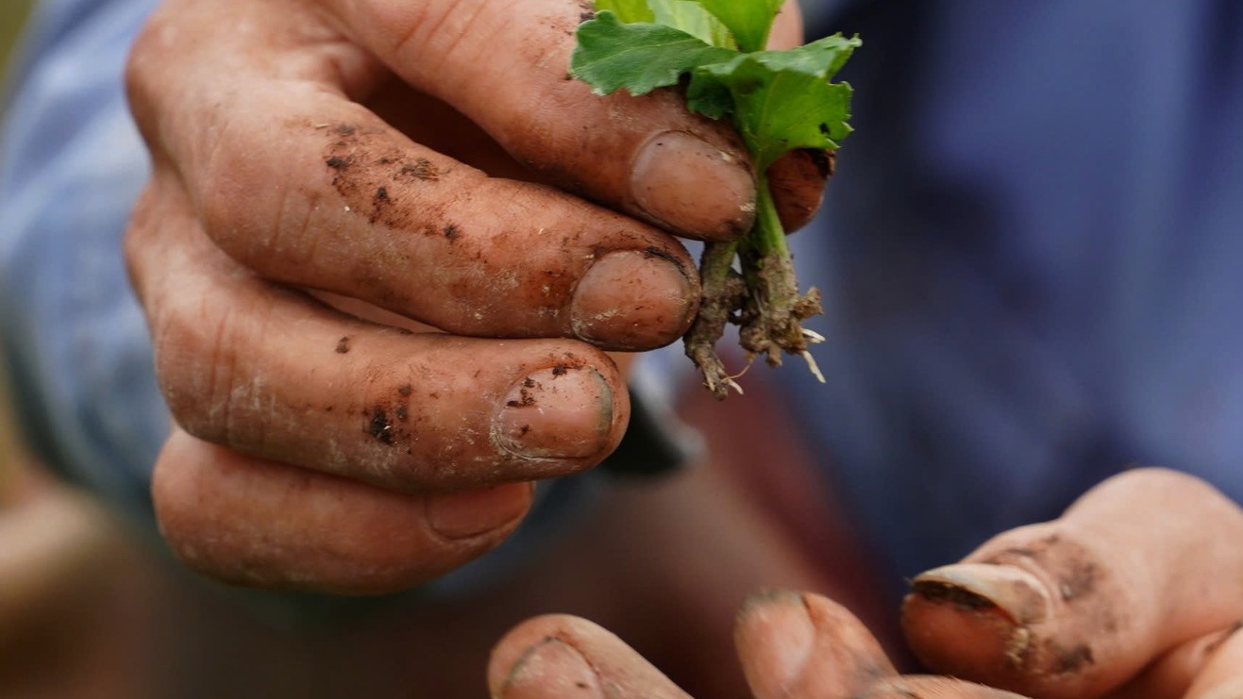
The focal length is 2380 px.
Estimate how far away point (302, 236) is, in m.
0.288
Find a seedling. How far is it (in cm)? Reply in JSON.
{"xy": [716, 43], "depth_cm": 30.7}
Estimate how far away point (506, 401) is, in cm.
28.3
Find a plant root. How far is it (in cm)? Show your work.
Location: (750, 312)
Edge pixels: (724, 397), (781, 245)
Size in the image = sqrt((781 - 724)**2 + (397 - 245)**2) = 162 px
Real size ~ 2.1 cm
Distance = focal length * real size / size in the image = 2380 * 2.1 / 162 = 30.9 cm
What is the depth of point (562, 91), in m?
0.286
